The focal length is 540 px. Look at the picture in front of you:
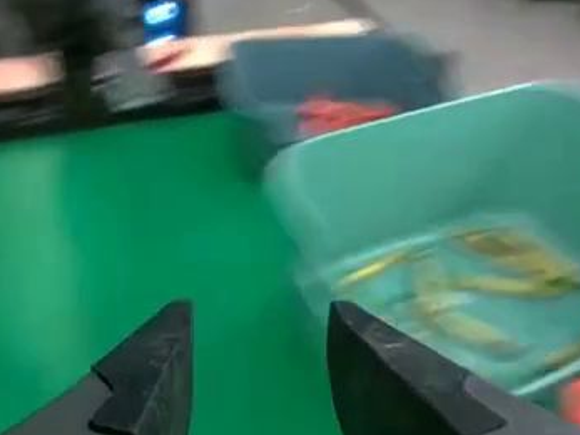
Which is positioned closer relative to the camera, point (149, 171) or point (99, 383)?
point (99, 383)

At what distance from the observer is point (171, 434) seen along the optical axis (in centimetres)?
7.6

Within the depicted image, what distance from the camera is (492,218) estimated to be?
1.597ft

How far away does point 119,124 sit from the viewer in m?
0.559

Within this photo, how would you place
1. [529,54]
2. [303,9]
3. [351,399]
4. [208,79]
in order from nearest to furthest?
[351,399]
[208,79]
[529,54]
[303,9]

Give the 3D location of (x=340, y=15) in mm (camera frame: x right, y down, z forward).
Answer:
(245, -1030, 2882)

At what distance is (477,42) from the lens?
9.067 feet

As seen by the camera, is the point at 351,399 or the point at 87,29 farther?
the point at 87,29

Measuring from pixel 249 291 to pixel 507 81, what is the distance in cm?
238.2

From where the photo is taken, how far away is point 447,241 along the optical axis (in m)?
0.464

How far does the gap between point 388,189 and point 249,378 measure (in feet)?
0.564

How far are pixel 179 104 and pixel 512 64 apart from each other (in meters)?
2.394

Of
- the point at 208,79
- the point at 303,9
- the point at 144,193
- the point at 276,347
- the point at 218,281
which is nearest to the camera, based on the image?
the point at 276,347

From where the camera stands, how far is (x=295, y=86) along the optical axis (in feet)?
1.916

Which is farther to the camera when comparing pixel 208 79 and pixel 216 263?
pixel 208 79

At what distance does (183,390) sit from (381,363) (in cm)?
3.1

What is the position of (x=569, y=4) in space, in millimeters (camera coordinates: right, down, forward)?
(1492, -1149, 3185)

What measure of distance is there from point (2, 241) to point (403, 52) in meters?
0.424

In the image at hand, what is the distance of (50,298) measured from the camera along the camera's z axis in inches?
15.04

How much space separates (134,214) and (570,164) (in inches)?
13.82

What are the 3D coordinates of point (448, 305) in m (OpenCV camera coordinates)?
(0.114, 0.065, 0.413)

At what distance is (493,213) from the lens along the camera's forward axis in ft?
1.605

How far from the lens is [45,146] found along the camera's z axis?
1.711ft
